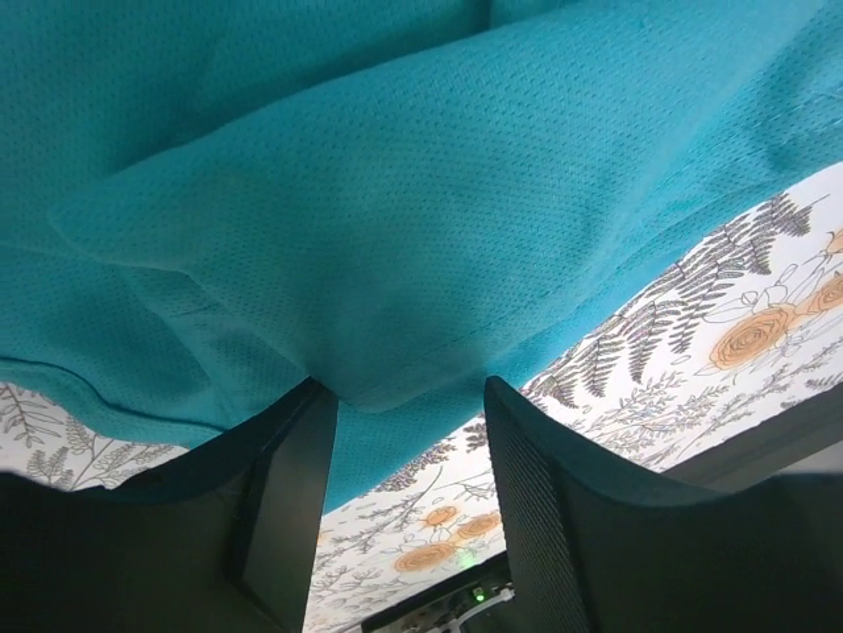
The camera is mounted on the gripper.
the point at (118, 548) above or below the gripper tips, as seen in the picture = below
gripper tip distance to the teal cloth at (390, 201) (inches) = 2.8
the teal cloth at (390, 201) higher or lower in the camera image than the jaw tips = higher
